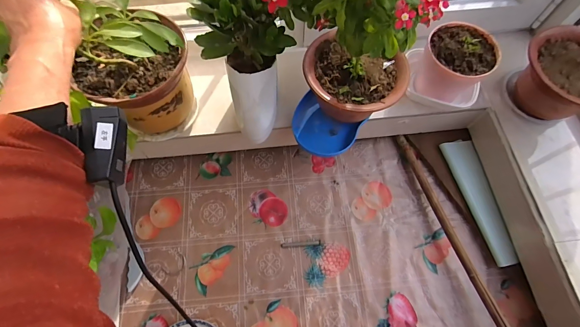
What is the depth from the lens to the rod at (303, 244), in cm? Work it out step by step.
Edge pixels: (280, 246), (321, 242)
True size across the view ≈ 9.1 cm
Apparent size = √((321 − 280)² + (246 − 242)²) = 41 px
Focal length ≈ 300 px
Distance from the camera = focal length × true size / apparent size = 300 × 9.1 / 41 = 66.6 cm
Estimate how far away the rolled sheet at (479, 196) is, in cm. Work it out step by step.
Edge pixels: (453, 141), (514, 265)
True size across the view ≈ 32.0 cm
Apparent size = √((514 − 453)² + (265 − 141)²) = 138 px
Distance from the camera = focal length × true size / apparent size = 300 × 32.0 / 138 = 69.6 cm
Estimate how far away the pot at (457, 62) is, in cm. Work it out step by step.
Edge pixels: (473, 24), (440, 101)
True size across the view ≈ 17.3 cm
Apparent size = √((473 − 440)² + (101 − 24)²) = 84 px
Distance from the camera = focal length × true size / apparent size = 300 × 17.3 / 84 = 61.8 cm
